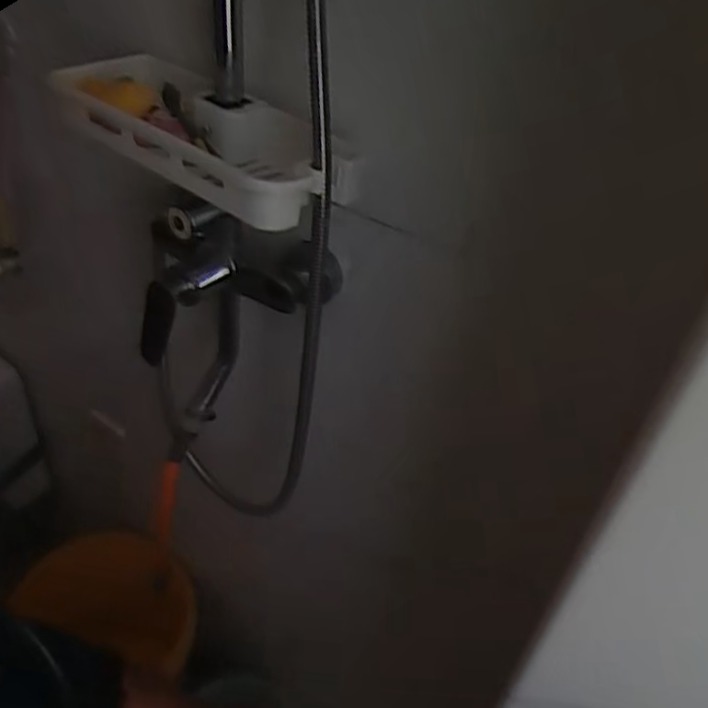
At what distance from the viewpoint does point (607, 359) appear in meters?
0.622

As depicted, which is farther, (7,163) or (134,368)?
(134,368)

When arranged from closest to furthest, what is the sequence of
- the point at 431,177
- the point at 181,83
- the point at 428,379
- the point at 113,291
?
the point at 431,177
the point at 181,83
the point at 428,379
the point at 113,291

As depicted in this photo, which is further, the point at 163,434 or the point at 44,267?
the point at 163,434

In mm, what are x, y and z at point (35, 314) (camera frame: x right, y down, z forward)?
(-542, -68, 1159)

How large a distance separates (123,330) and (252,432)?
358 mm

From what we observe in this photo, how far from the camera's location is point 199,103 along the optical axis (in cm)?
57.0

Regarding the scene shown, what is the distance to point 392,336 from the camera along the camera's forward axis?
0.706m

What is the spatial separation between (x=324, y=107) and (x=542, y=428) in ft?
1.293

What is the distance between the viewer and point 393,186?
0.553 metres

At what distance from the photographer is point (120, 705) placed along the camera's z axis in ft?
1.733

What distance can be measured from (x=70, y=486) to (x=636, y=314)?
1221 millimetres

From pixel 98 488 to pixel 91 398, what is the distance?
0.779 ft

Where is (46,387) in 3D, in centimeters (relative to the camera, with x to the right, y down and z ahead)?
(-57.3, 6.3, 126.9)

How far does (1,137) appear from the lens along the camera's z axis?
0.918m

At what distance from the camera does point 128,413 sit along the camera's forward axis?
1.245 metres

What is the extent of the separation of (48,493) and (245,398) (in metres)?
0.751

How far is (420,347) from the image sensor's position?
700 millimetres

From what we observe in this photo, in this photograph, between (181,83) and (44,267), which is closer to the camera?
(181,83)

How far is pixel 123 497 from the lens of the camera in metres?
1.380

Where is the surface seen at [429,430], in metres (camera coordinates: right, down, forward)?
(0.085, 0.086, 0.759)

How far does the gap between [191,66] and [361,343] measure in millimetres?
313

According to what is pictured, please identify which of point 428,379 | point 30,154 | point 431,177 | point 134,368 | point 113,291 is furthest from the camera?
point 134,368
